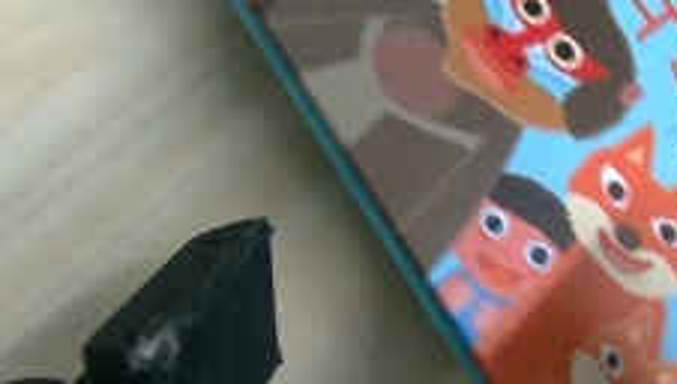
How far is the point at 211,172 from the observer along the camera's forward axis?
13.9 centimetres

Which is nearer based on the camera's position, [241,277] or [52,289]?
[241,277]

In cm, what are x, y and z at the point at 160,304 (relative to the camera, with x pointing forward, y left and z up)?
(7.2, 1.8, -1.2)

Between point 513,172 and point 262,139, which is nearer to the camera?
point 513,172

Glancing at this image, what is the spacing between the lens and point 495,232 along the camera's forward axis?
10.4cm

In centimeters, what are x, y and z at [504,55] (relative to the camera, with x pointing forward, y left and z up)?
(12.2, -3.2, 2.6)

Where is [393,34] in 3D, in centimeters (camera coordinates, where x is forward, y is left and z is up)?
(11.2, -1.0, 2.7)

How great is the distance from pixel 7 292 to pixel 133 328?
7.0 centimetres

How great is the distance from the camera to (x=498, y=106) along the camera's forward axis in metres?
0.12

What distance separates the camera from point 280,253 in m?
0.14

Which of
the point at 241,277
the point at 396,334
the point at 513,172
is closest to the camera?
the point at 241,277

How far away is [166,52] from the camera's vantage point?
14.6 centimetres

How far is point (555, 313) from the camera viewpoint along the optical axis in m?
0.10

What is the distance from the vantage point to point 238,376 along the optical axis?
0.08m

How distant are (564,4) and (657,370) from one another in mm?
78

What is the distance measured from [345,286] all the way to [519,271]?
0.146 feet

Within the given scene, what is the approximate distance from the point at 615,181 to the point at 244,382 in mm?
81

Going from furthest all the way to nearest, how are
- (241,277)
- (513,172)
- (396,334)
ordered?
(396,334)
(513,172)
(241,277)

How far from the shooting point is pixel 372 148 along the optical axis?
0.328ft

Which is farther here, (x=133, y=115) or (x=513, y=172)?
(x=133, y=115)

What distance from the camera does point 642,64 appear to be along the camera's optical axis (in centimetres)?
14.0

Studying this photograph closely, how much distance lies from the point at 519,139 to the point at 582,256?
0.02 meters

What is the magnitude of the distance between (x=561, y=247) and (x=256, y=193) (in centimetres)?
6.4
